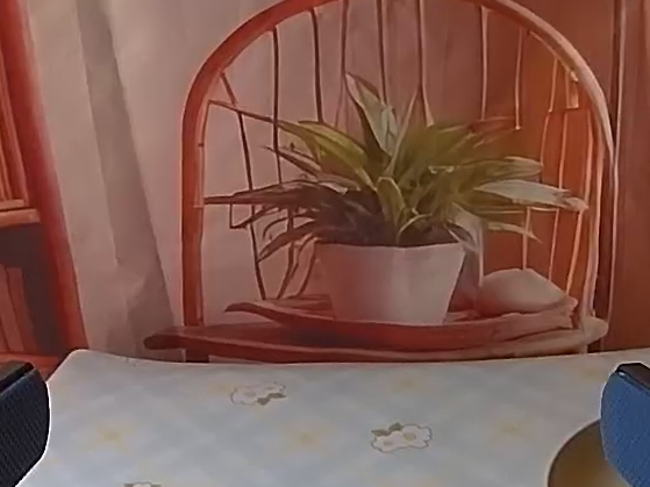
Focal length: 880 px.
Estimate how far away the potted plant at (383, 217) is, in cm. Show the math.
Actual size ≈ 20.6 cm
Endpoints: (325, 281), (468, 124)
Apparent size = √((468 - 325)² + (281 - 124)²) = 212 px
Depth = focal length · actual size / apparent size = 880 · 20.6 / 212 = 85.5 cm
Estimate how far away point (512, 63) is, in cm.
76.2
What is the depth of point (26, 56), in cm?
78.3
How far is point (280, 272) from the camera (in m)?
0.85
